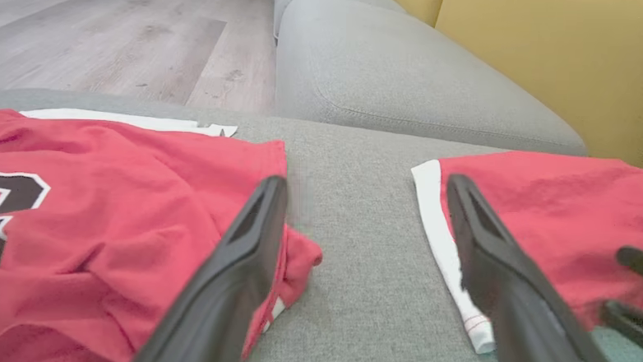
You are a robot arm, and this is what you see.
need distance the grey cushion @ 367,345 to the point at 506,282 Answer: 0.148 m
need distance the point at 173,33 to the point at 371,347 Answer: 1.906 m
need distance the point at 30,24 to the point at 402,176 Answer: 1.770 m
